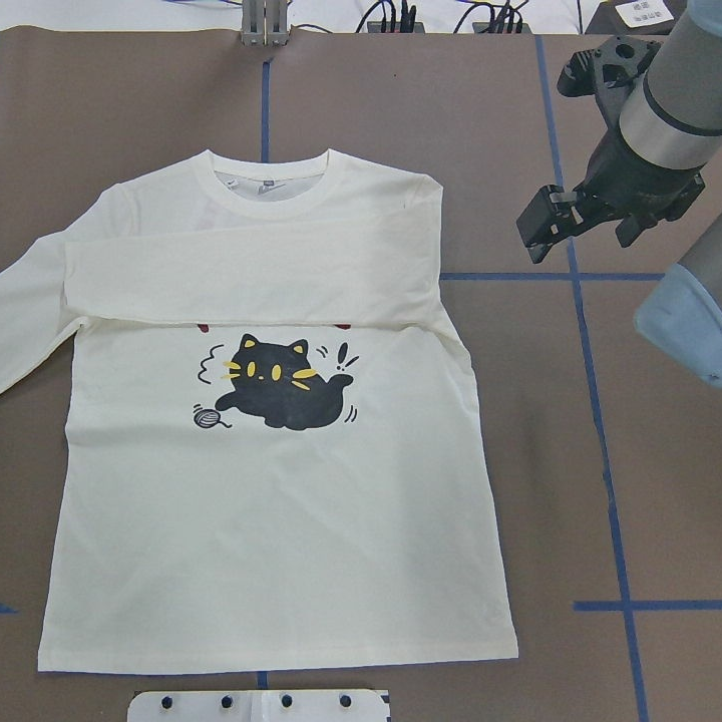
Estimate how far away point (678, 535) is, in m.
0.79
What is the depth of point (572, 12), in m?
1.20
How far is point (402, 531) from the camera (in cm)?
78.8
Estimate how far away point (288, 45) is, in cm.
102.5
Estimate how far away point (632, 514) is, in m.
0.80
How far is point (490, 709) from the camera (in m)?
0.73
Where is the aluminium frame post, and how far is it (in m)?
(264, 23), 0.994 m
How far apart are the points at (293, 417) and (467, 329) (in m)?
0.25
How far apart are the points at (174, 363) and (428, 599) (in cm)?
39.6
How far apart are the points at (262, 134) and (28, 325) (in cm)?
41.0
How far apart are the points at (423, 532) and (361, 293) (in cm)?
30.1
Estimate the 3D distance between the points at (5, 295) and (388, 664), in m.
0.63
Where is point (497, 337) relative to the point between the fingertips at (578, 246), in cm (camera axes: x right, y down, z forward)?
-2.4, 8.4, 18.0
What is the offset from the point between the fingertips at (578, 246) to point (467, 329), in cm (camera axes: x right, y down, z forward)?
-6.0, 7.4, 18.3
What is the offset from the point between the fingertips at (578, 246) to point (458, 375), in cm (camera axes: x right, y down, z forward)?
-7.8, 13.1, 15.8
